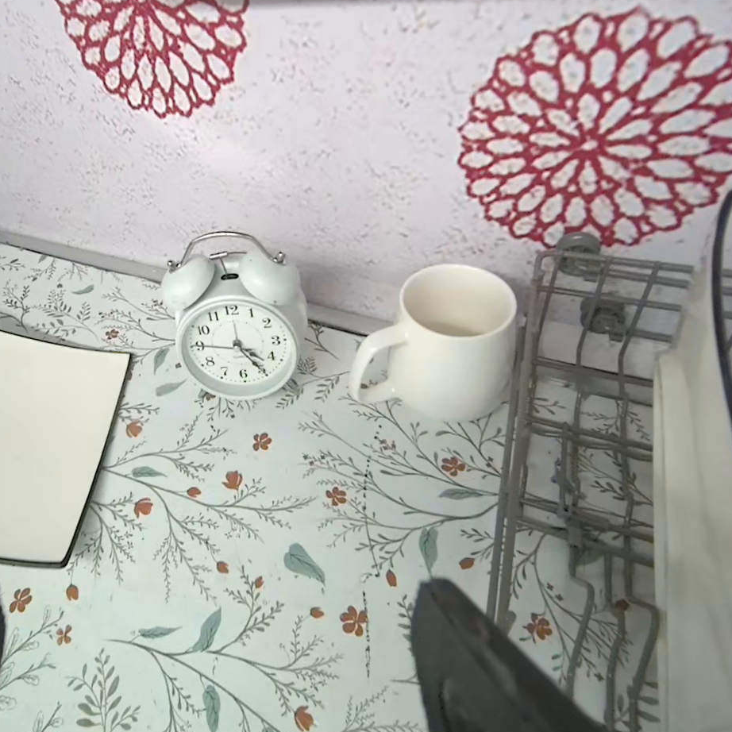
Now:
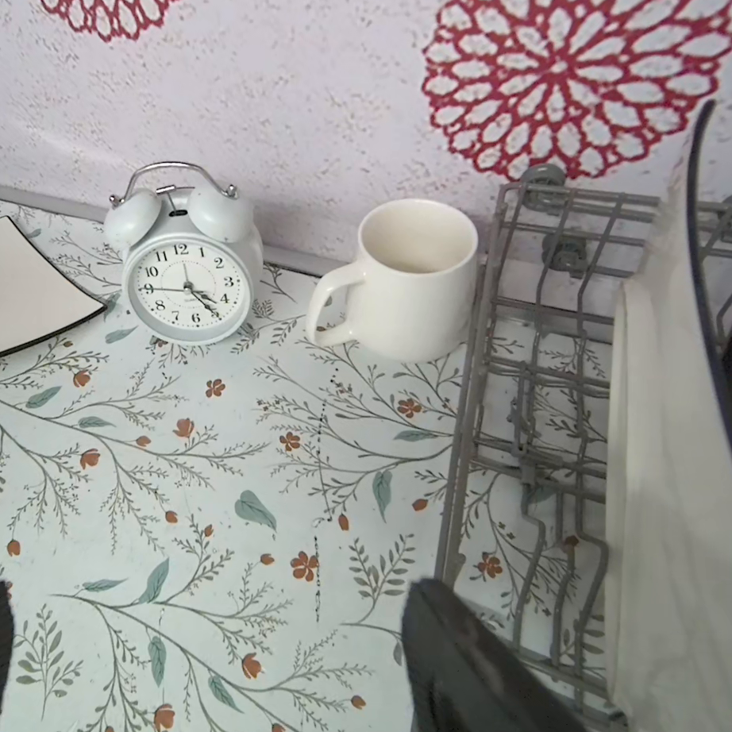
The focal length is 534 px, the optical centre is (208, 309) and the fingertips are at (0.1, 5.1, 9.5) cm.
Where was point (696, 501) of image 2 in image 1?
out of view
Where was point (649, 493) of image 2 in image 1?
[691, 555]
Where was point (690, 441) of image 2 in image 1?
[725, 504]
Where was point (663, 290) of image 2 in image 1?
[697, 357]
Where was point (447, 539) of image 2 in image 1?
[495, 598]
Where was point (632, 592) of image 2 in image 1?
[679, 656]
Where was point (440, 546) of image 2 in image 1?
[488, 605]
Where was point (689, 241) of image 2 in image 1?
[718, 325]
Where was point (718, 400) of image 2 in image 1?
out of view
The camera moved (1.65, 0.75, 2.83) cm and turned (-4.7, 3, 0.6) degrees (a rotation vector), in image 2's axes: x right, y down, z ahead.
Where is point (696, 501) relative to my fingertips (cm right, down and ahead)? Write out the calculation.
Same point in image 1: out of view, so can't triangulate
Depth by eye ~ 14.0 cm
Right of the camera ~ 12.8 cm
Down from the camera ~ 4.7 cm
From the fingertips = (right, down, depth) - fingertips = (12.8, 4.7, 14.0) - (0.1, 5.1, 9.5) = (12.7, -0.4, 4.5) cm
Between the fingers? no
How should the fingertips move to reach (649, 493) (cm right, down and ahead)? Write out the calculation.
Same point in image 1: (691, 555)
Lens distortion: small
Corrected for the turn = (691, 555) rotated by (4.7, -3, -0.6) degrees = (630, 490)
Shift in x = 630 - 649 = -19 px
Pixels from centre = 630 - 208 = 422 px
Depth = (focal length * move right - pixels from centre * move ahead) / shift = (534 * 1.65 - 422 * 2.83) / (-19) = (881.1 - 1194.26) / (-19) = -313.16 / (-19) = 16.5 cm
Right of the camera ~ 13.7 cm
Down from the camera ~ 5.3 cm
From the fingertips = (right, down, depth) - fingertips = (13.7, 5.3, 16.5) - (0.1, 5.1, 9.5) = (13.6, 0.2, 7.0) cm
Between the fingers? no
